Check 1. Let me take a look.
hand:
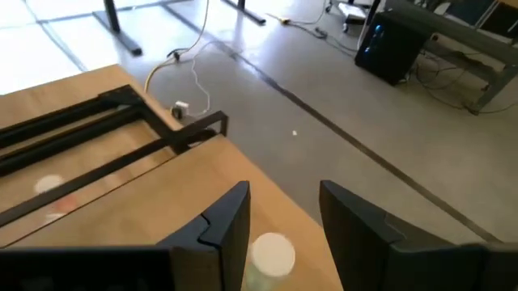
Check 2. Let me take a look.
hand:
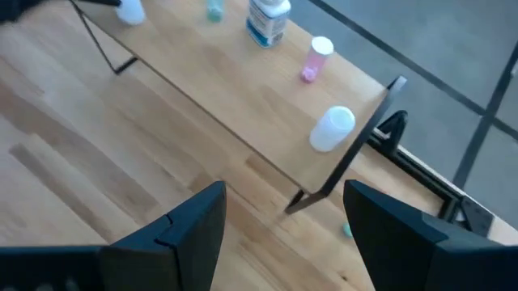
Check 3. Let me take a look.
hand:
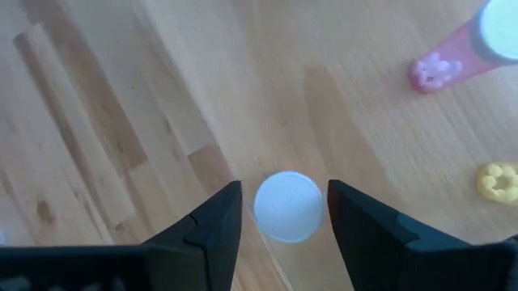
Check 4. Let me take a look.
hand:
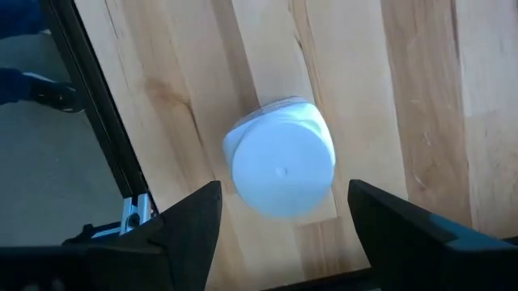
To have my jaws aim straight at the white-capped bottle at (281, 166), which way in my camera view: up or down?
up
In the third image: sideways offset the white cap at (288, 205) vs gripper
left: 0.2 centimetres
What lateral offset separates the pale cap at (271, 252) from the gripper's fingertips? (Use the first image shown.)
left: 0.7 centimetres
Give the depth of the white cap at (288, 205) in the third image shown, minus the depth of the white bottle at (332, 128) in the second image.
-17.1 centimetres
